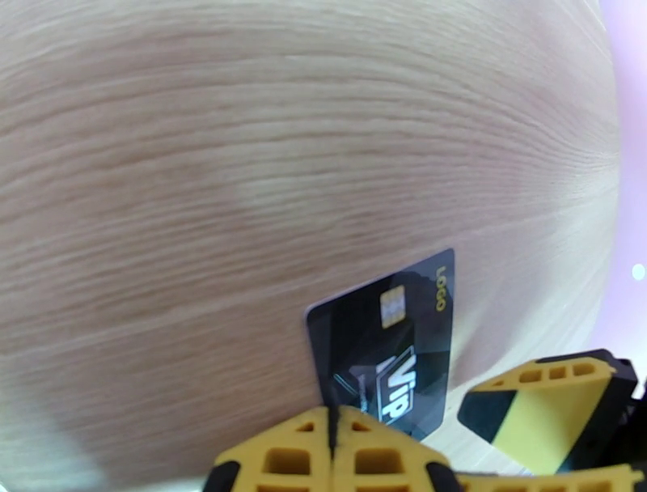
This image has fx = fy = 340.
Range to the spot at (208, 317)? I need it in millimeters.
66 millimeters
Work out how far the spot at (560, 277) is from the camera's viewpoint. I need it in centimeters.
17.3 centimeters
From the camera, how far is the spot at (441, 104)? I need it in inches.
3.4 inches
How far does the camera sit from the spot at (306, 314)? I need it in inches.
3.1 inches
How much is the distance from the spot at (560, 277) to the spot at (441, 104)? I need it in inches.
6.1 inches
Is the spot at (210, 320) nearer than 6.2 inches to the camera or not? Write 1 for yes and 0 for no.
1
